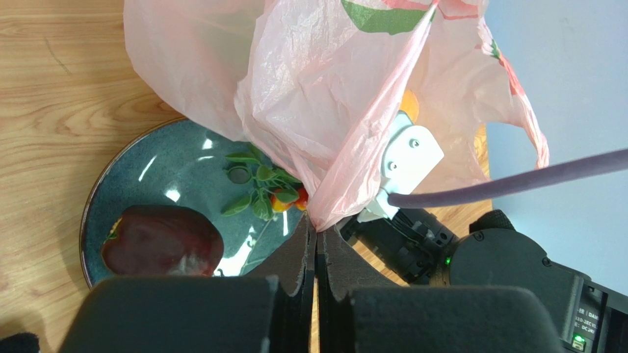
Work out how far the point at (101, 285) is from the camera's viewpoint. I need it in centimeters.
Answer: 3.4 cm
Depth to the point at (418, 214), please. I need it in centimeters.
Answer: 25.0 cm
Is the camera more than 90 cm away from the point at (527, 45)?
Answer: no
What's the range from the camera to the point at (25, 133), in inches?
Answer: 9.1 in
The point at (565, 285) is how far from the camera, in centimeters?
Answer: 19.0 cm
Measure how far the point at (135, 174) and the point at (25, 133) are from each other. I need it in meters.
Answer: 0.077 m
